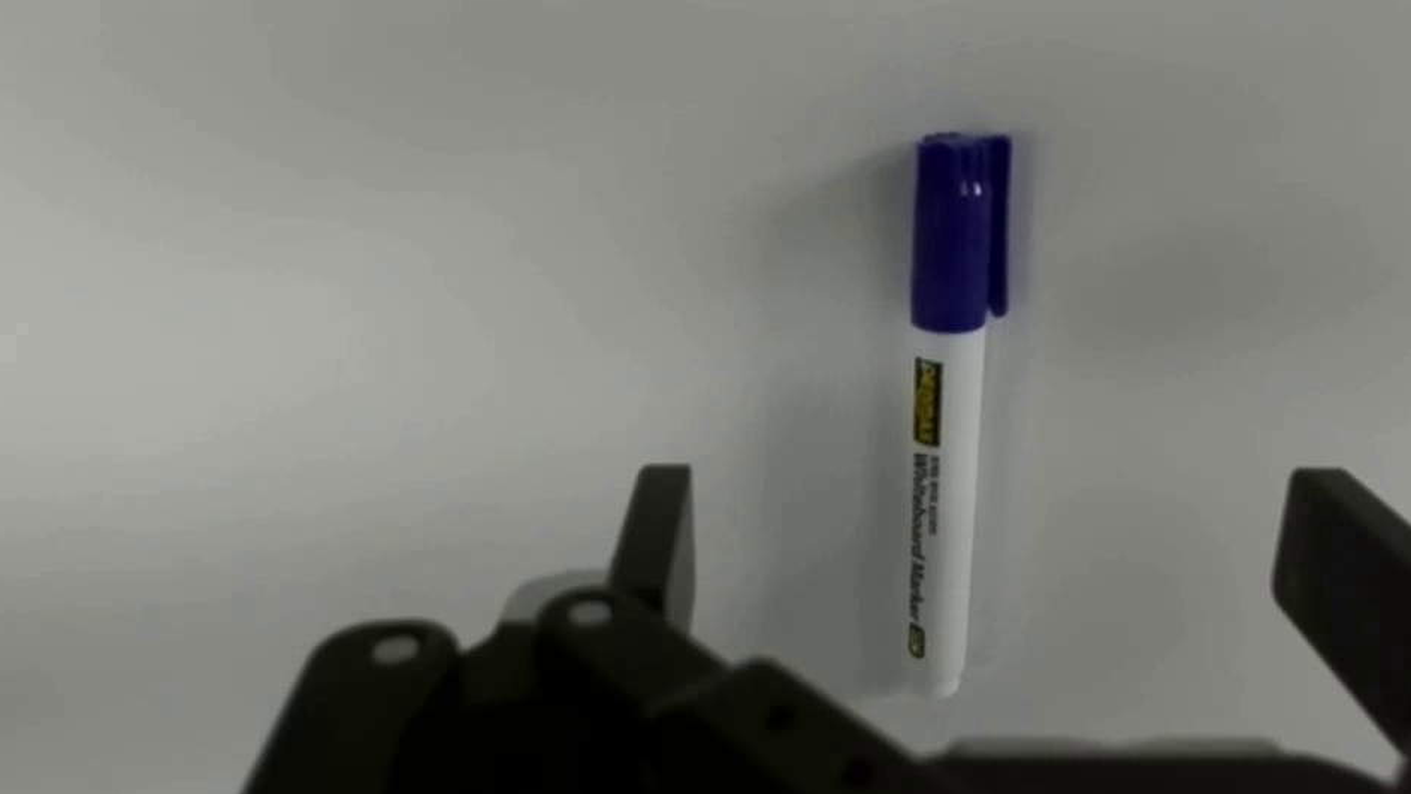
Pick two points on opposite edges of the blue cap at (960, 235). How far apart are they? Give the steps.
True span ~ 3.9 cm
Edge pixels: (958, 333), (963, 135)
Span in the image = sqrt((963 - 958)**2 + (333 - 135)**2) = 198 px
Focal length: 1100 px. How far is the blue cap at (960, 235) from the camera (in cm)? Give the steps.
Depth = focal length * true span / span in the image = 1100 * 3.9 / 198 = 21.7 cm
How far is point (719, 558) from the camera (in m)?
0.265
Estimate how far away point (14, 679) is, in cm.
29.5
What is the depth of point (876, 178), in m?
0.224
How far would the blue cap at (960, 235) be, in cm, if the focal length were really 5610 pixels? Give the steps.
Depth = focal length * true span / span in the image = 5610 * 3.9 / 198 = 110.5 cm
